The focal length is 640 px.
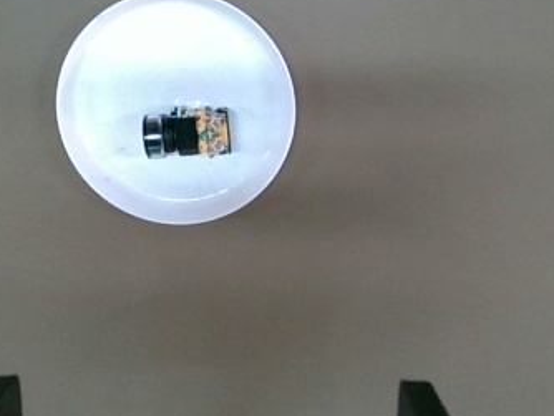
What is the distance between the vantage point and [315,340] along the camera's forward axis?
1.891 ft

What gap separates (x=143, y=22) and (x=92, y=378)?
0.320 meters

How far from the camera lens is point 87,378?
0.584m

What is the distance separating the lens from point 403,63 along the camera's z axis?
1.639 feet

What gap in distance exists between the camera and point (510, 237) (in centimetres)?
54.9

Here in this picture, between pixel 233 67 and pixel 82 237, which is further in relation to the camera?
pixel 82 237

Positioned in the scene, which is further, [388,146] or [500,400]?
[500,400]

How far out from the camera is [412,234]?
54.6 centimetres

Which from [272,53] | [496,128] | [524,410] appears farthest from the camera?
[524,410]

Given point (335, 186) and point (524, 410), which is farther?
point (524, 410)

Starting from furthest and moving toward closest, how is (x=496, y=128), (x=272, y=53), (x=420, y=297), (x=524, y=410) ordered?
(x=524, y=410) > (x=420, y=297) > (x=496, y=128) > (x=272, y=53)

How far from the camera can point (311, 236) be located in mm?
545

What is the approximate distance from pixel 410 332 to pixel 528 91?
22.7 centimetres

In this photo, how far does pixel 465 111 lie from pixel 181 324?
11.79 inches

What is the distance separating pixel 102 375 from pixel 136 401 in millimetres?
41

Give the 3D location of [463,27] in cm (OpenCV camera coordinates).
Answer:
(14.4, -14.0, 49.1)

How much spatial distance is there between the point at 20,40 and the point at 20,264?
7.47 inches

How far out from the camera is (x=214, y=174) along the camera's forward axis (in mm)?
524

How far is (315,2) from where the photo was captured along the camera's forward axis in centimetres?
48.2

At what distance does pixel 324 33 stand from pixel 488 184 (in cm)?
18.5

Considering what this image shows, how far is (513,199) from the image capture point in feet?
1.765

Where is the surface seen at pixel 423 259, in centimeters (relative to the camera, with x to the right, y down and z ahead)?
(12.4, 4.3, 55.3)

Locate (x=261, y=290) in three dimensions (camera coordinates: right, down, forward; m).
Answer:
(-0.014, 0.071, 0.560)
